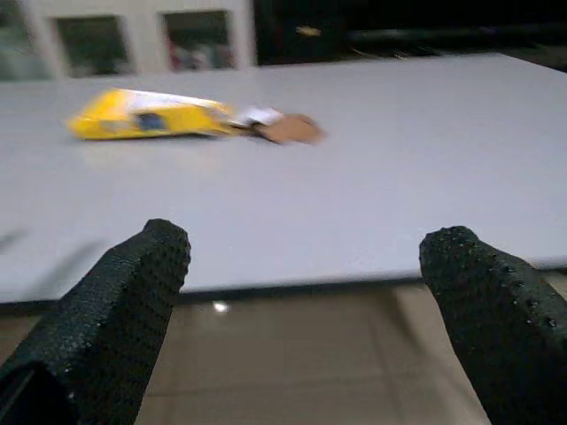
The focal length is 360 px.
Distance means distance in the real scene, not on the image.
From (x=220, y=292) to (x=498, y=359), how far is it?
18.0cm

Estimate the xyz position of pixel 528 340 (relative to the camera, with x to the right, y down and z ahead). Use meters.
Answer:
(0.042, 0.022, 0.063)

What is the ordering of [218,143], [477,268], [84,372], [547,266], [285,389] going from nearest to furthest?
1. [84,372]
2. [477,268]
3. [547,266]
4. [218,143]
5. [285,389]

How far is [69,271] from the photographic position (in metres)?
0.251

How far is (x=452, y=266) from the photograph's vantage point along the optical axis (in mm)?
89

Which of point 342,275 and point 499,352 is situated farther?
point 342,275

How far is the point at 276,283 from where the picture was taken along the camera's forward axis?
0.229 meters

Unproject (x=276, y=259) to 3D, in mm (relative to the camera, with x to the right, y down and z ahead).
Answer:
(-7, 34, 247)

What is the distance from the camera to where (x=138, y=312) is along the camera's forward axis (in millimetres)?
71

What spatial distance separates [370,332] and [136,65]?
116.2 centimetres

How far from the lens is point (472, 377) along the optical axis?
0.258 feet

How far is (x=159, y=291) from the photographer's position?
82 millimetres

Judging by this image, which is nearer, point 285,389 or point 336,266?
point 336,266

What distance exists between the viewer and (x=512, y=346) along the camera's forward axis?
66 mm

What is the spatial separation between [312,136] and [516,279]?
37.2cm

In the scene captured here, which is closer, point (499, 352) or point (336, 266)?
point (499, 352)

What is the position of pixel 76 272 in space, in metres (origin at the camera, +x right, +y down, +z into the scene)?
(-0.147, 0.043, 0.250)

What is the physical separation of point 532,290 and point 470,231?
27 millimetres

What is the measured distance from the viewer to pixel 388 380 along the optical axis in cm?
80.8

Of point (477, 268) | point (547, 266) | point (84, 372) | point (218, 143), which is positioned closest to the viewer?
point (84, 372)

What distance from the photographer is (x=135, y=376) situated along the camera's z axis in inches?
2.73

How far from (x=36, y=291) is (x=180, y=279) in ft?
0.655
